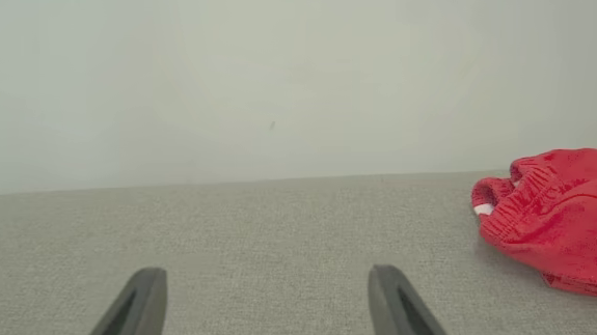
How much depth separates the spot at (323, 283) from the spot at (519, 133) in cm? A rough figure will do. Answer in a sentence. How much farther the spot at (519, 133) is than the spot at (323, 283) from the camera: 28 cm.
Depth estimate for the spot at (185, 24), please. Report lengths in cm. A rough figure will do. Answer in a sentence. Relative to the camera, the spot at (185, 24) sits at a depth of 56 cm.
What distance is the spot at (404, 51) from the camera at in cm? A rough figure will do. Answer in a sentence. The camera is separated from the spot at (404, 51) by 56 cm.
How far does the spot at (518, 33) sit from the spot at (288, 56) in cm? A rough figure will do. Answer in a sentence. In the real scene, the spot at (288, 56) and the spot at (518, 33) are separated by 24 cm, point to point.
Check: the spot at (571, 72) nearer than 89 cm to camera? Yes.
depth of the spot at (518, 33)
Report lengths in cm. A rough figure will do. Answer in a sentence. Relative to the camera, the spot at (518, 33) sits at a depth of 54 cm.
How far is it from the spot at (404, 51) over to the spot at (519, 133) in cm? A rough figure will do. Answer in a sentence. A string stretched from the spot at (404, 51) to the spot at (519, 133) would measure 16 cm.
